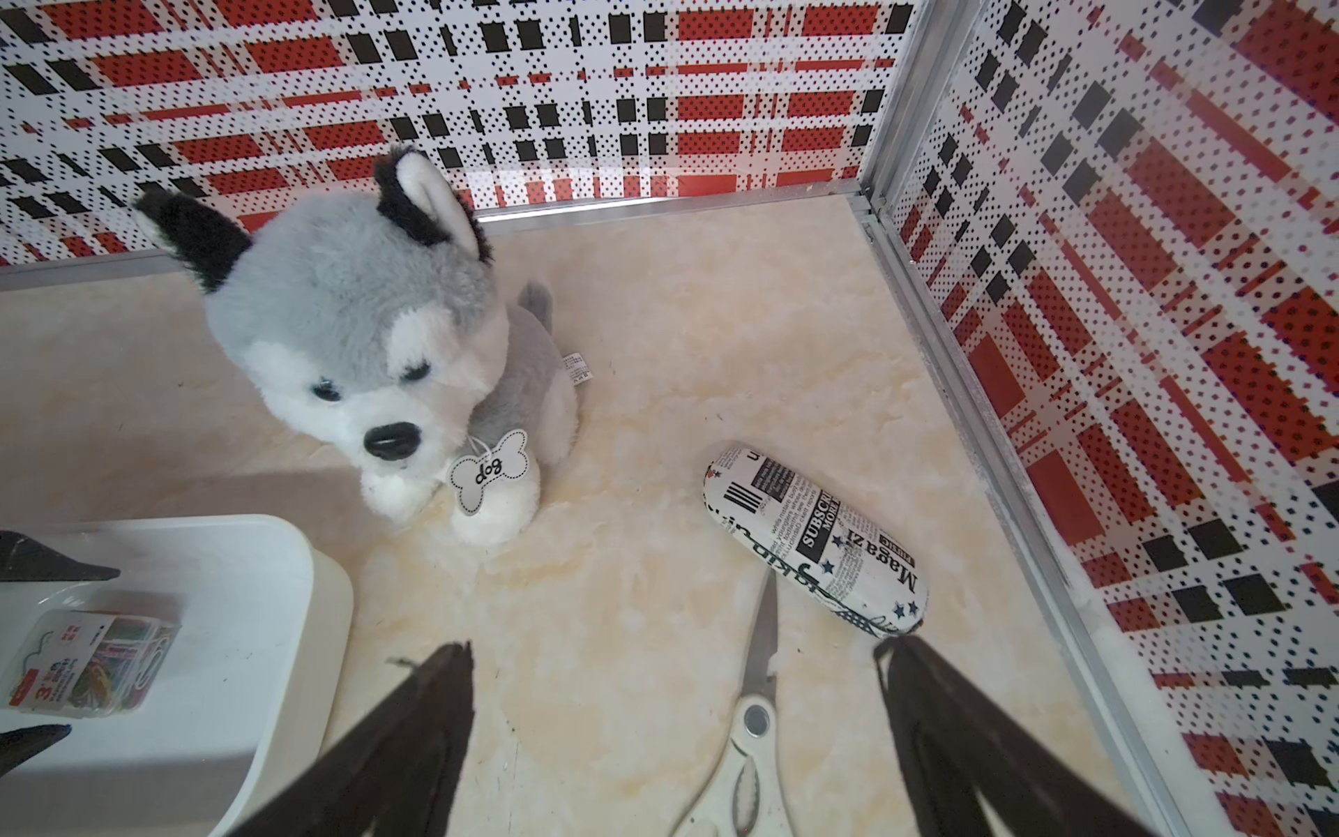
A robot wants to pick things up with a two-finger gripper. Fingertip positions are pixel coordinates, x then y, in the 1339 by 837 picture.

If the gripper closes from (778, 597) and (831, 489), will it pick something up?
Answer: Yes

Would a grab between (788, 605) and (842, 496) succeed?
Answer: Yes

